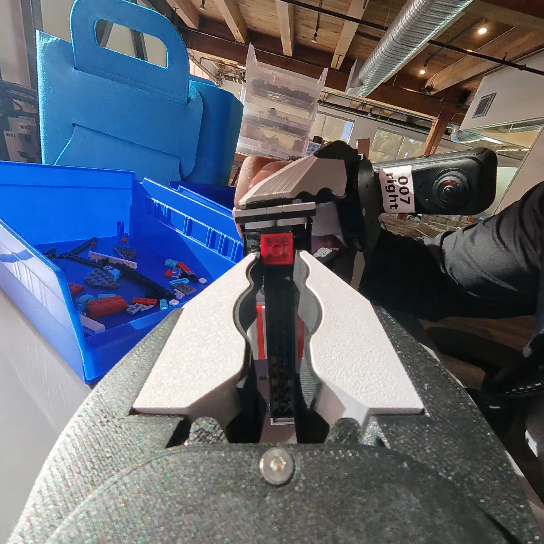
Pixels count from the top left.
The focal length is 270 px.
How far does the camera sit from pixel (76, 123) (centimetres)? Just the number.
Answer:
48.4
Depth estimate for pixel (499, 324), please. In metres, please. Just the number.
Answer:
2.025
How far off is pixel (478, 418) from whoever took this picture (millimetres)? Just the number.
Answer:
60
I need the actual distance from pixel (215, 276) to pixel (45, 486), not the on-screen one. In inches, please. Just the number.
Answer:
12.9
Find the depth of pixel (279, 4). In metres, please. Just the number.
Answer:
4.621
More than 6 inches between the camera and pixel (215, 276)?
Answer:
yes
